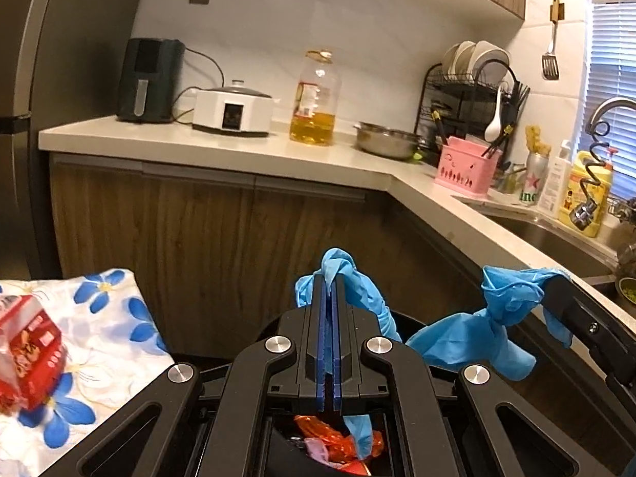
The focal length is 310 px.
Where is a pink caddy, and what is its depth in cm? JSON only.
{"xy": [466, 169], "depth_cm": 76.0}
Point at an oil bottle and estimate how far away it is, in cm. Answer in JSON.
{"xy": [315, 102], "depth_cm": 103.7}
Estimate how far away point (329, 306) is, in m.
0.107
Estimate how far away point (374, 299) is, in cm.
14.2
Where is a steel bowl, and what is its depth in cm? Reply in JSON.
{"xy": [387, 141], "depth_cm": 112.5}
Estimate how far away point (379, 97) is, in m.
1.305
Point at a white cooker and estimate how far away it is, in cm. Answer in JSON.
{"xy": [233, 110], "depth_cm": 89.7}
